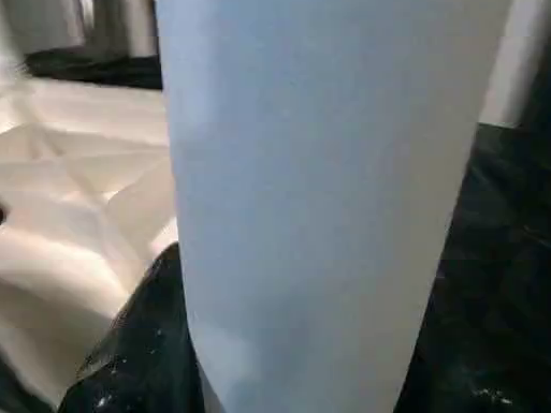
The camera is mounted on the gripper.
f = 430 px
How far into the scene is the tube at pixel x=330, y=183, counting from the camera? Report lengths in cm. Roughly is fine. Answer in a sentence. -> The distance between the lens and the tube at pixel x=330, y=183 is 5 cm.
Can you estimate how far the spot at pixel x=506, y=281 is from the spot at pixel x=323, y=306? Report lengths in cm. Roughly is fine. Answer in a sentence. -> The Euclidean distance from the spot at pixel x=323, y=306 to the spot at pixel x=506, y=281 measures 25 cm.
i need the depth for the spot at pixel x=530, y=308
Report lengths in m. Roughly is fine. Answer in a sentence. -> The z-distance from the camera to the spot at pixel x=530, y=308 is 0.24 m.
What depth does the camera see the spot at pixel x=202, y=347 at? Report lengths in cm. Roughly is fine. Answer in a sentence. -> In this image, the depth of the spot at pixel x=202, y=347 is roughly 7 cm.
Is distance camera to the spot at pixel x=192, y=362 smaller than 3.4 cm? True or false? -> false
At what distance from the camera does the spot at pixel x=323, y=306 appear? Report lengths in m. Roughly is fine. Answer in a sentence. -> The distance between the lens and the spot at pixel x=323, y=306 is 0.06 m.
